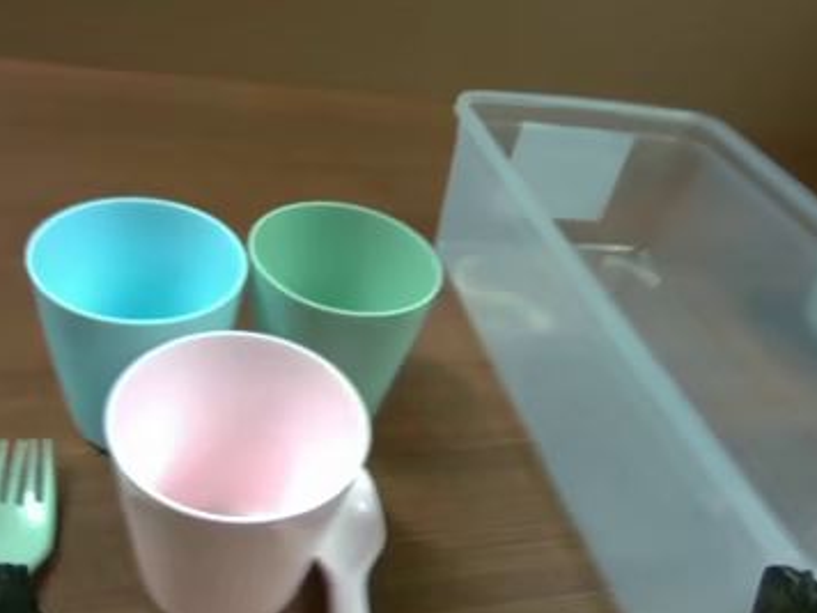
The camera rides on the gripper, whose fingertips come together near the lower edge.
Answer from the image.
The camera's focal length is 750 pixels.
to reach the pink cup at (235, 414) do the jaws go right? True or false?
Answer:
False
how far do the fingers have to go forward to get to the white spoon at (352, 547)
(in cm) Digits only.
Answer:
15.0
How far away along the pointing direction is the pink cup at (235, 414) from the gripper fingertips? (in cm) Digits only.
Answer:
14.2
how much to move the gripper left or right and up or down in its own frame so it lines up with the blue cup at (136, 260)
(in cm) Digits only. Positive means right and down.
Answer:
[-10.5, 3.2]
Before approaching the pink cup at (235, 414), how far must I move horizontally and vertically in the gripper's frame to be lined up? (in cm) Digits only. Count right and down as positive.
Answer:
[-5.4, 6.0]
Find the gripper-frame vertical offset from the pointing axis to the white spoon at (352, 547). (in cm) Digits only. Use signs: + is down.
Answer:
12.4
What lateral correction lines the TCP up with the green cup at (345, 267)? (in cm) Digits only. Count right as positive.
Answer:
-2.3
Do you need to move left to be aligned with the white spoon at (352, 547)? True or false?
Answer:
True
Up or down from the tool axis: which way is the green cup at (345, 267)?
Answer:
down
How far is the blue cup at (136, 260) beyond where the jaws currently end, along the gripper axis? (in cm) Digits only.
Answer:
21.3
